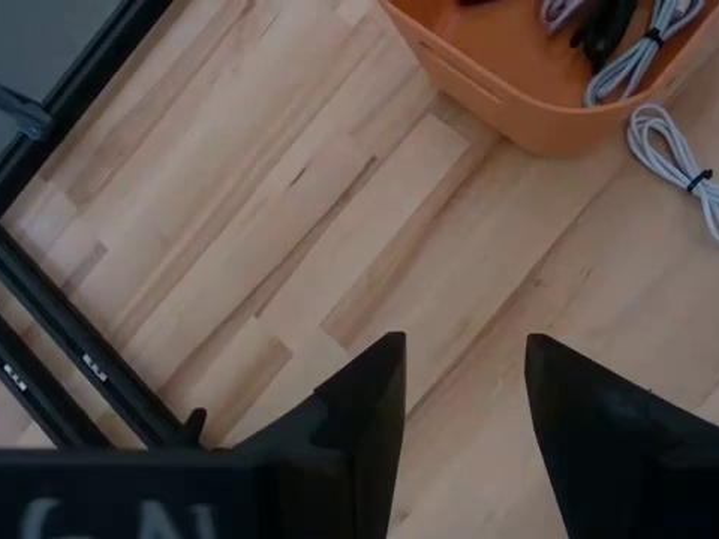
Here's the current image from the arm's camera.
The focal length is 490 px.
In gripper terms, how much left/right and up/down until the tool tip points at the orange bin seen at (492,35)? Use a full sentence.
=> To aim the arm at the orange bin, jog it 3.8 cm to the right and 10.1 cm up.
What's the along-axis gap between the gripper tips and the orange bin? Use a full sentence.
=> For the fingertips to be even with the orange bin, the arm must advance 30.7 cm.
